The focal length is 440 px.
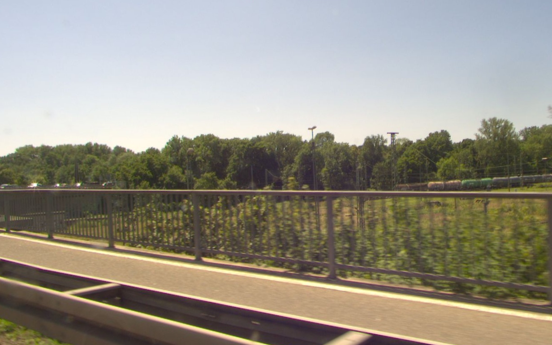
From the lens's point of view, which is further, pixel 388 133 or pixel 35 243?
pixel 388 133

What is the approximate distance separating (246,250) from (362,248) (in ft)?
5.44

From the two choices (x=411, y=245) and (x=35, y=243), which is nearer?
(x=411, y=245)

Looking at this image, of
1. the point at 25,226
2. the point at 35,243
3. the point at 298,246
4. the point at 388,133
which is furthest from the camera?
the point at 388,133

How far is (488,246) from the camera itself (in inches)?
178

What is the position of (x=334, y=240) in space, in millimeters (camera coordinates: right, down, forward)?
(700, 780, 5159)

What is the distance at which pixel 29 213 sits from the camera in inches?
414

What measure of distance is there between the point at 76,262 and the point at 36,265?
1.90 feet

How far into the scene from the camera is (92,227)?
339 inches

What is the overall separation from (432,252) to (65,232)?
734 centimetres

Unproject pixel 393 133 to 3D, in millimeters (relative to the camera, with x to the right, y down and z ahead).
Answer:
(17462, -5474, 63510)

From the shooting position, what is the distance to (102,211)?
8.49 m

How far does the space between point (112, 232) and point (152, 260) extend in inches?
67.3

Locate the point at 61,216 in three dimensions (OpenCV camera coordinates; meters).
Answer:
(-4.24, 0.85, 9.28)

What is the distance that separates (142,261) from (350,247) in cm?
314

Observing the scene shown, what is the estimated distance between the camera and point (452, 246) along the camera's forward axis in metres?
4.94

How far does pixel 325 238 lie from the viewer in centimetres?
619

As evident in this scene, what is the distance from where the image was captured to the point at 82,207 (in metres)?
8.83

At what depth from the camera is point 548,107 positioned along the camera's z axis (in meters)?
8.51

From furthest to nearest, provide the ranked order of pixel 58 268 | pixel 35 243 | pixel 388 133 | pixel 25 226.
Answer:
pixel 388 133, pixel 25 226, pixel 35 243, pixel 58 268

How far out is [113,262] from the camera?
690 cm

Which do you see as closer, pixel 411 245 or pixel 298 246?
pixel 411 245

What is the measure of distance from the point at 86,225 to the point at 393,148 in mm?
58696
